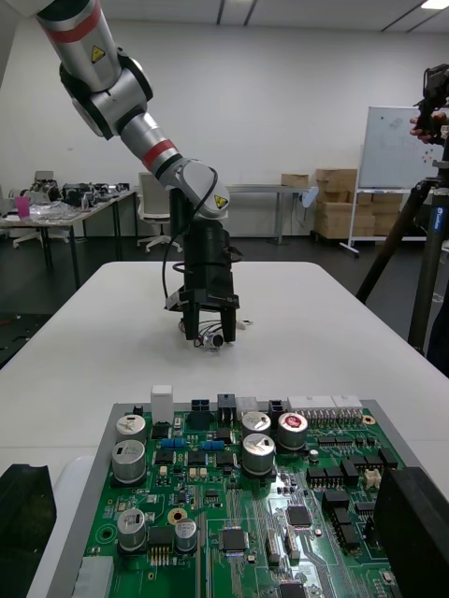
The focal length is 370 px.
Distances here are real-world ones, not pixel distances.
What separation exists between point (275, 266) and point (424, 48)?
5013mm

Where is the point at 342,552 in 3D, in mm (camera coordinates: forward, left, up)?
(164, -56, -114)

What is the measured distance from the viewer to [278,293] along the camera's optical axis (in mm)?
957

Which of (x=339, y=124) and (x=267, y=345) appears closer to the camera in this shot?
(x=267, y=345)

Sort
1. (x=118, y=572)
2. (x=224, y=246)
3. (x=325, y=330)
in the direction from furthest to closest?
(x=325, y=330)
(x=224, y=246)
(x=118, y=572)

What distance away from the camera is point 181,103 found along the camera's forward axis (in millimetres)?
4524

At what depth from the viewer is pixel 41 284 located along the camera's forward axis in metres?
3.328

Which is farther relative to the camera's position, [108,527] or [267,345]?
[267,345]

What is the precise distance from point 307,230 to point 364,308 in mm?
4650

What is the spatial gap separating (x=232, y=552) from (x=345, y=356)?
1.721 feet

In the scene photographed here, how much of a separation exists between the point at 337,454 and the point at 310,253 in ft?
14.687

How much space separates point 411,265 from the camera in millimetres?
4070

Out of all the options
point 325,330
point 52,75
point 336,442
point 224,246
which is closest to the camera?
point 336,442

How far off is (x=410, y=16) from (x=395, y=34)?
13.87 inches

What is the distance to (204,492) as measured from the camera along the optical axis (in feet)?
0.631

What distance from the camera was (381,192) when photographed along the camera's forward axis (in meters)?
4.289

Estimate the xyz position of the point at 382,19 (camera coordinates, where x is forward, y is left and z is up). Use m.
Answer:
(4.121, -1.845, 3.190)

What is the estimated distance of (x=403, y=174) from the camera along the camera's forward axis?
4.185 m

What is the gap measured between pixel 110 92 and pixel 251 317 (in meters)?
0.498

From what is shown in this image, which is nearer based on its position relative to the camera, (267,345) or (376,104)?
(267,345)

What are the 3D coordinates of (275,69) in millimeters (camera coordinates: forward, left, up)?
(4453, -687, 2822)

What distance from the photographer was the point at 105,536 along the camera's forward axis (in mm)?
169

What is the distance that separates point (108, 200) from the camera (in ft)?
11.348
